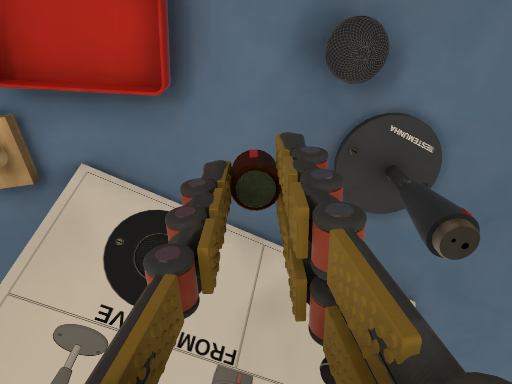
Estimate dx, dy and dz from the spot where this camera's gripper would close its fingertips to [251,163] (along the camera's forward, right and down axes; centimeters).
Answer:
(0.1, -0.1, -1.4)

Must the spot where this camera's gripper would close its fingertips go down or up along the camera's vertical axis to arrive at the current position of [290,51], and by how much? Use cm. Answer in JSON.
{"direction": "up", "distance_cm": 13.0}

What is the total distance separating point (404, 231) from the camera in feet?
1.385

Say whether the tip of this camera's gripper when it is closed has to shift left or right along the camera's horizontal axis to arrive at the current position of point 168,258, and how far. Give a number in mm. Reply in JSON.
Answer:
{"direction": "left", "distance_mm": 24}

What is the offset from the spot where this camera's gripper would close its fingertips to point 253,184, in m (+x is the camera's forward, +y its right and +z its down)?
(0.002, 0.000, -0.004)

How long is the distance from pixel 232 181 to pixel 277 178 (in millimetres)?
21

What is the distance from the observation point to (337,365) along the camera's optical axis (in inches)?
3.88

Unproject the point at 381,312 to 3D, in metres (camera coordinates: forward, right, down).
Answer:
(0.070, 0.024, 0.023)

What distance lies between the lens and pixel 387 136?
360mm

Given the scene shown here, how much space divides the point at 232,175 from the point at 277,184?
0.86 inches

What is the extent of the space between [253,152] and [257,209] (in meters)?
0.029

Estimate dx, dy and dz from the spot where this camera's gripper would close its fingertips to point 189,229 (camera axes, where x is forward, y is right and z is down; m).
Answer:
(-0.044, -0.022, 0.012)

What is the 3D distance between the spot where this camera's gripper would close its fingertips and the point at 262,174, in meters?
0.009

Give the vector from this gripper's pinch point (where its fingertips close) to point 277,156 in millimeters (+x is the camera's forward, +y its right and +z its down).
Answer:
(2, 11, -17)

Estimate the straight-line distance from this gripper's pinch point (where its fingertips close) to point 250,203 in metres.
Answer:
0.008

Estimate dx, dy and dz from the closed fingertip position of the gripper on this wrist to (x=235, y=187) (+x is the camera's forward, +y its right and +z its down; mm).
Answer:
(3, -9, -3)

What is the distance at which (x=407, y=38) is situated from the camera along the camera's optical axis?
0.335 metres

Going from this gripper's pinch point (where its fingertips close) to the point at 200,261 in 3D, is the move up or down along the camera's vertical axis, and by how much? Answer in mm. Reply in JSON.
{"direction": "down", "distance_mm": 21}

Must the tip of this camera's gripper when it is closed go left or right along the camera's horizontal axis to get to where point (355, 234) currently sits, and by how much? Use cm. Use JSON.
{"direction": "right", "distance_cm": 2.6}

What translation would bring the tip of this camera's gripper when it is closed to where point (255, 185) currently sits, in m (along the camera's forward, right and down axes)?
(0.002, 0.001, -0.004)
